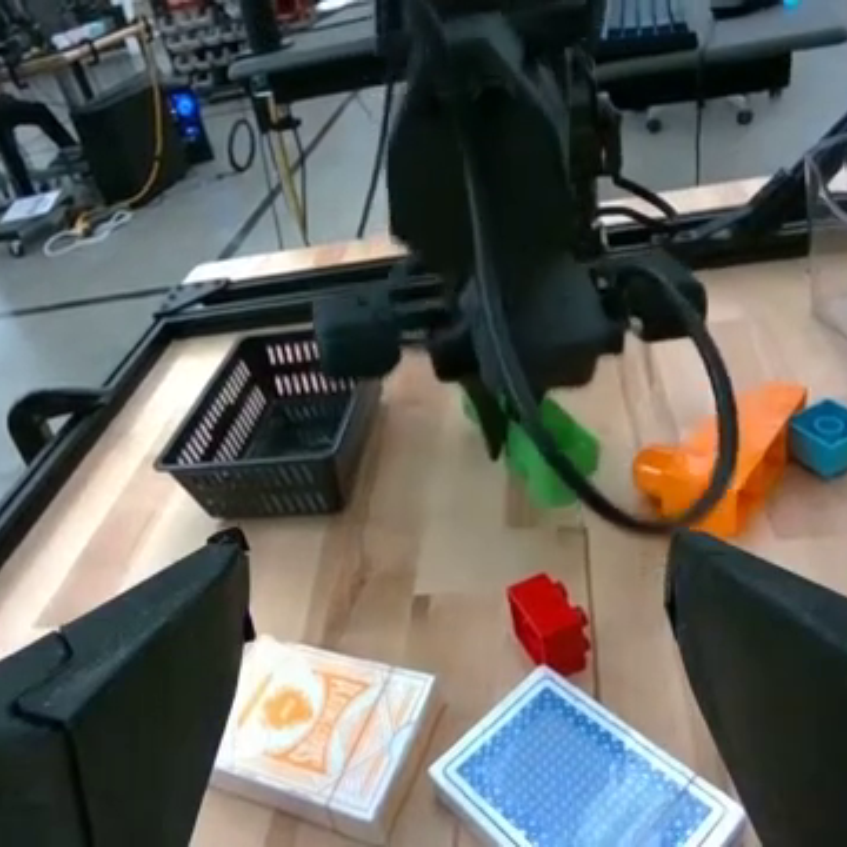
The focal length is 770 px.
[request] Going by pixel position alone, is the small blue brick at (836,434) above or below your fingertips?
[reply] above
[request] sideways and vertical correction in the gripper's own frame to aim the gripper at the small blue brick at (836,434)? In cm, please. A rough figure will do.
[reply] 21 to the right, 8 down
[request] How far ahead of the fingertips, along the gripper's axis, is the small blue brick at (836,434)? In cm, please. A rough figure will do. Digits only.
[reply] 26
